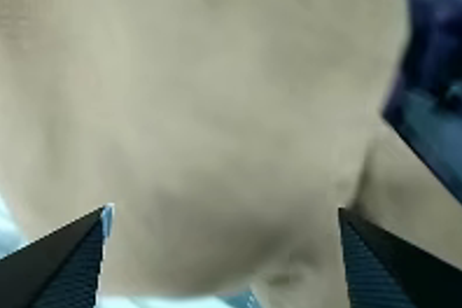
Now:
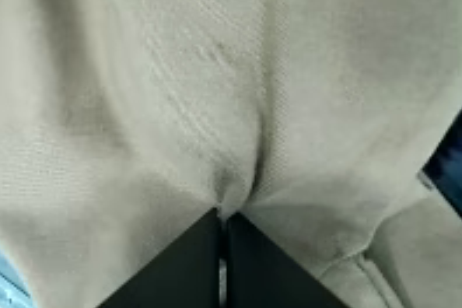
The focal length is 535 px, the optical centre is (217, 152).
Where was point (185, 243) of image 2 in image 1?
on the gripper
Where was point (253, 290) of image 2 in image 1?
on the gripper
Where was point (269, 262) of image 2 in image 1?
on the gripper
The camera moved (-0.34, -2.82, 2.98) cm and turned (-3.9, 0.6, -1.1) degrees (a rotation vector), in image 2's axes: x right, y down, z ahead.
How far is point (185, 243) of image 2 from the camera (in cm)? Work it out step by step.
In image 1: it moves with the camera, so can't triangulate
Depth by eye ~ 16.4 cm
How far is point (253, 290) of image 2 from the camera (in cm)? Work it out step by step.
In image 1: it moves with the camera, so can't triangulate
Depth by eye ~ 13.6 cm
